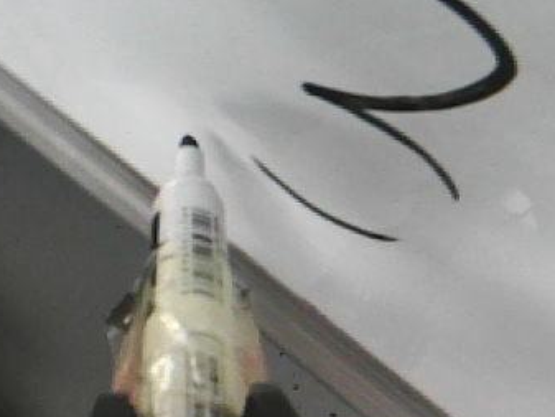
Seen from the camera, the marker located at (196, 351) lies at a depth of 118 mm.
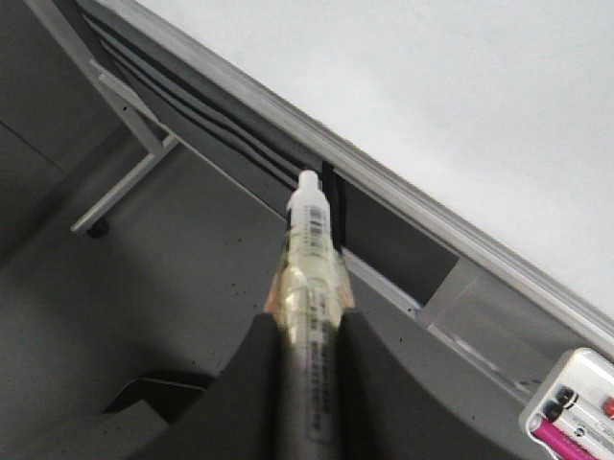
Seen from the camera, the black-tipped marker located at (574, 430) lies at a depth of 360 mm.
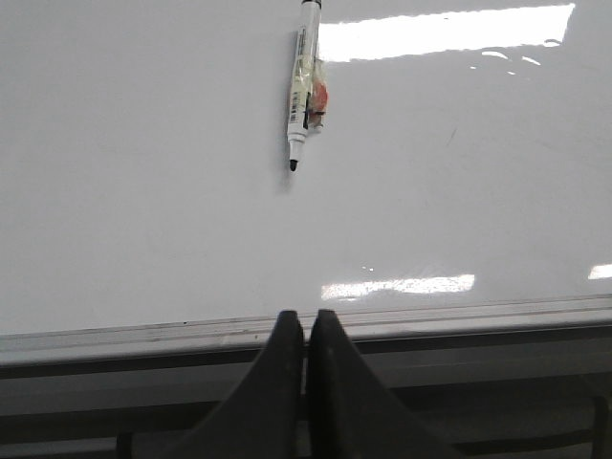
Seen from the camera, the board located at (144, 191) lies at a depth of 340 mm.
